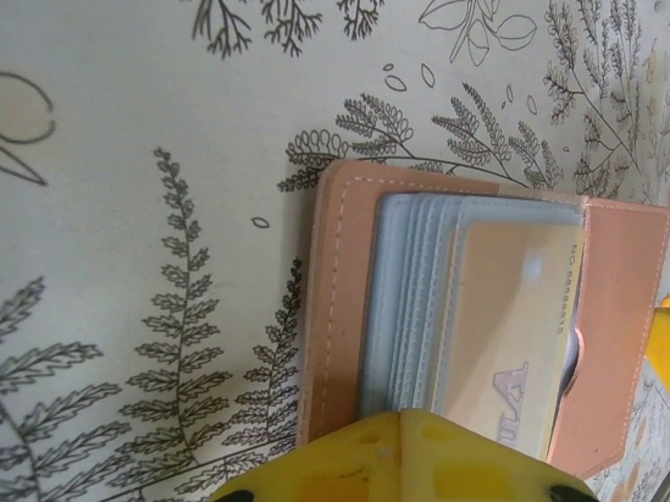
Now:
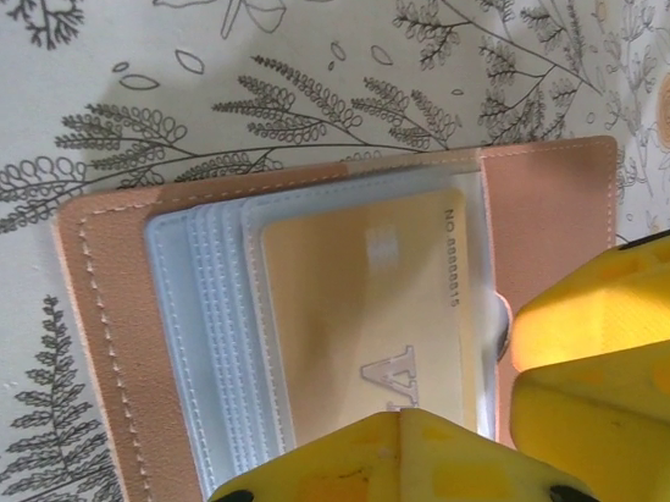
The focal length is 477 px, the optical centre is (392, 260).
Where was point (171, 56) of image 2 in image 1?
[418, 68]
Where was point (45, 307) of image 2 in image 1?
[293, 268]
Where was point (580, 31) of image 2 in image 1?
[638, 118]
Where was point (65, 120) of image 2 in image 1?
[346, 102]
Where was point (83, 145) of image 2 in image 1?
[351, 128]
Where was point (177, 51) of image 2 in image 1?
[422, 65]
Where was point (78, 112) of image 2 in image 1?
[355, 98]
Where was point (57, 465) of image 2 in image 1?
[262, 425]
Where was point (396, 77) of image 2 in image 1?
[536, 126]
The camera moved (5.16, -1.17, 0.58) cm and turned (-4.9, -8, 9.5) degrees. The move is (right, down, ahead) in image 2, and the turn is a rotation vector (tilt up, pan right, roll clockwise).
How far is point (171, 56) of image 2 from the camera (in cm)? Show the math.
Same point in image 1: (418, 68)
Lens distortion: small
With the camera's turn undone = (418, 68) rotated by (4.9, 8, -9.5) degrees = (450, 9)
Disparity in x = 450 - 171 = 279 px
Pixels from centre = 450 - 392 = 58 px
Depth = (focal length × move right - pixels from centre × move ahead) / disparity = (477 × 5.16 - 58 × 0.58) / 279 = (2461.32 - 33.64) / 279 = 2427.68 / 279 = 8.7 cm
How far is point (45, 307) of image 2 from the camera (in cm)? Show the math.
Same point in image 1: (293, 268)
Lens distortion: small
With the camera's turn undone = (293, 268) rotated by (4.9, 8, -9.5) degrees = (360, 238)
Disparity in x = 360 - 45 = 315 px
Pixels from centre = 360 - 392 = -32 px
Depth = (focal length × move right - pixels from centre × move ahead) / disparity = (477 × 5.16 - (-32) × 0.58) / 315 = (2461.32 - (-18.56)) / 315 = 2479.88 / 315 = 7.9 cm
